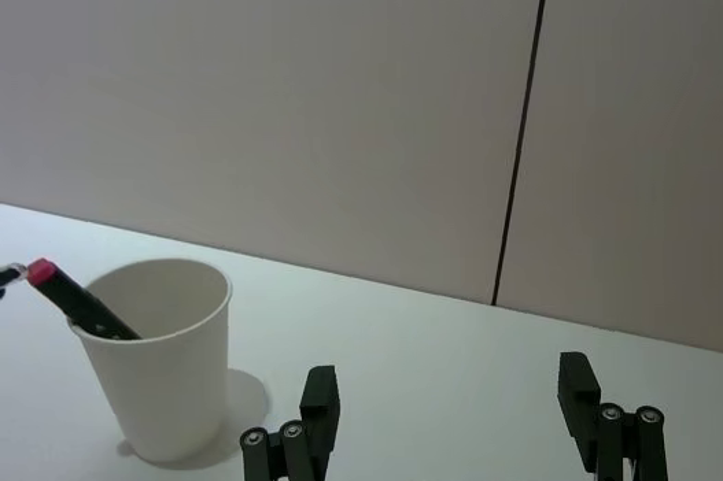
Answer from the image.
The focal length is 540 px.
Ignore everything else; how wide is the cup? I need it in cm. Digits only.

8.1

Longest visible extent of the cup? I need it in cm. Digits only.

12.8

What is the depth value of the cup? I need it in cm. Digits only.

29.7

